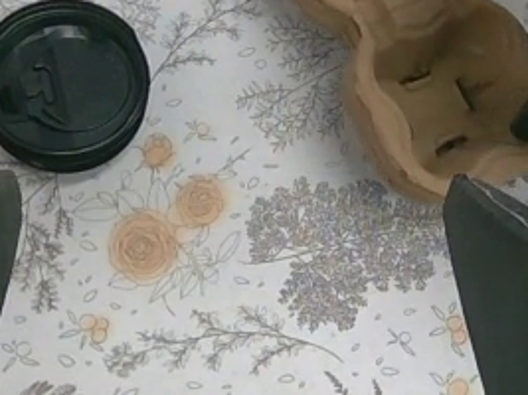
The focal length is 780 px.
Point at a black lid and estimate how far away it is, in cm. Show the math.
Pixel: (60, 72)
Opposite edges: (62, 0), (62, 170)
Span in pixels = 170 − 0 = 170 px
Actual span ≈ 9.6 cm
Distance = focal length × actual span / span in pixels = 780 × 9.6 / 170 = 44.0 cm
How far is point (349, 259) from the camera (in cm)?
45.6
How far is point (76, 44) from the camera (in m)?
0.439
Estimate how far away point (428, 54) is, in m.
0.449
